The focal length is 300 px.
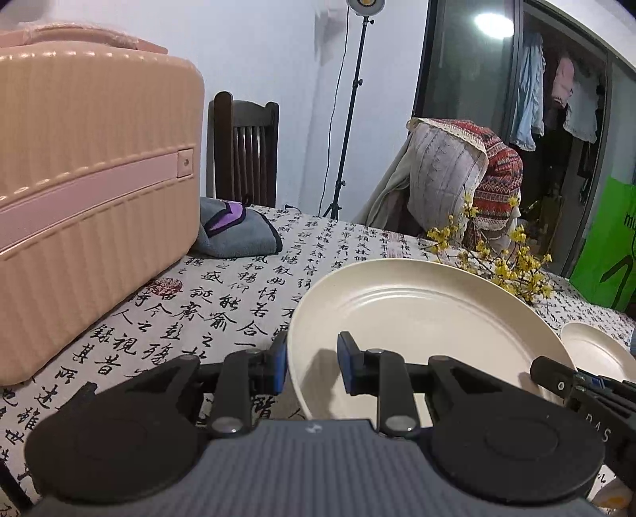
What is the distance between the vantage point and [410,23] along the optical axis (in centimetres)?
131.5

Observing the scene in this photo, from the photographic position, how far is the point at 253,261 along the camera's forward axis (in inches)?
15.33

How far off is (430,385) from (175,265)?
0.34 metres

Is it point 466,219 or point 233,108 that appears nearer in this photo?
point 233,108

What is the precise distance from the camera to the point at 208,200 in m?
0.46

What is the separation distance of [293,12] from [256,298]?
120.7 centimetres

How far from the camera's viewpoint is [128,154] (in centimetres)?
20.6

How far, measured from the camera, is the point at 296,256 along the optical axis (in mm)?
419

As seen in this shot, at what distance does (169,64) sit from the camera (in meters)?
0.21

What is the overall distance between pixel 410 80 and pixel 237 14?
132.5cm

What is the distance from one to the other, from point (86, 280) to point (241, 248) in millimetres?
222

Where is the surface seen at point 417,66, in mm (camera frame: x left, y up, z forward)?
(-631, 1227, 1462)

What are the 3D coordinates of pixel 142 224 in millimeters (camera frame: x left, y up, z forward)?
(167, 39, 250)

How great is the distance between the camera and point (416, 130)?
100.7 centimetres

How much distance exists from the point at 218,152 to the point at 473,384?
0.72m

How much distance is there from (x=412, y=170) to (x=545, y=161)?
115.85 inches

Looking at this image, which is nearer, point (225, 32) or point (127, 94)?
point (127, 94)

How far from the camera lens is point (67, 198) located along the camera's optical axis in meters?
0.16

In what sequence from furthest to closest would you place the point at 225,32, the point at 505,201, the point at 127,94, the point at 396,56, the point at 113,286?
the point at 396,56 → the point at 505,201 → the point at 225,32 → the point at 113,286 → the point at 127,94

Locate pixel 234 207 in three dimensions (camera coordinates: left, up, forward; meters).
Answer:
(0.144, 0.102, 0.510)

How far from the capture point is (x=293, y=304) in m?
0.32

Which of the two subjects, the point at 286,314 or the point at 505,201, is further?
the point at 505,201

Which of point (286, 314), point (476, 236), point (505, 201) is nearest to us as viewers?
point (286, 314)
